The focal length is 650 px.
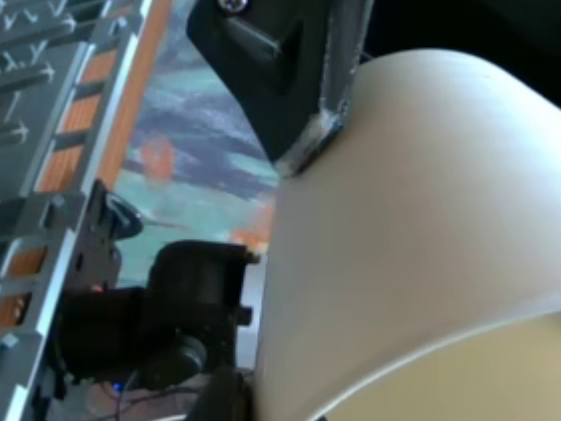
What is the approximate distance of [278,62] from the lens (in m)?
0.133

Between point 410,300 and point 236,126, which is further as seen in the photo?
point 236,126

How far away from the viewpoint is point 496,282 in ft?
0.214

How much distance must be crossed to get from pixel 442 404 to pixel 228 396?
53 mm

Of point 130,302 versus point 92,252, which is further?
point 92,252

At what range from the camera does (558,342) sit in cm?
11.7

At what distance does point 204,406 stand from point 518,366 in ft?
0.211

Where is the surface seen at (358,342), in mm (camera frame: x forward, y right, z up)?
(68, 8, -13)

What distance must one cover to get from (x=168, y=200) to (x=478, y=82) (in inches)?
41.97

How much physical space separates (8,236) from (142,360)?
0.392 feet

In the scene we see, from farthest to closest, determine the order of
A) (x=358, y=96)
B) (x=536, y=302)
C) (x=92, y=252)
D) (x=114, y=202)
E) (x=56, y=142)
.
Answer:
1. (x=114, y=202)
2. (x=92, y=252)
3. (x=56, y=142)
4. (x=358, y=96)
5. (x=536, y=302)

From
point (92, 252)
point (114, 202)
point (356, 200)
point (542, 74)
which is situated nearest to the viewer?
point (356, 200)

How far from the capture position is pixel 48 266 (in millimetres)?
361

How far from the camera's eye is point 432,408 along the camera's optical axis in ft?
0.396

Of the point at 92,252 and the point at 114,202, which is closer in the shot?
the point at 92,252

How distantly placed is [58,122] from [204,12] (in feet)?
1.038

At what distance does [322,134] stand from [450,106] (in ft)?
0.067

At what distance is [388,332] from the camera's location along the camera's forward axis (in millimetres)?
67

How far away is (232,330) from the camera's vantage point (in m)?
0.414

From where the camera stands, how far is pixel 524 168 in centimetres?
8.0

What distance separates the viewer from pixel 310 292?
0.080 meters

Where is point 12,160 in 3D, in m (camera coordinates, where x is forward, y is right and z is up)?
(0.415, -0.175, 0.033)

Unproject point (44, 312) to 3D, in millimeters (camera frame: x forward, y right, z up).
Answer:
(342, -125, -53)
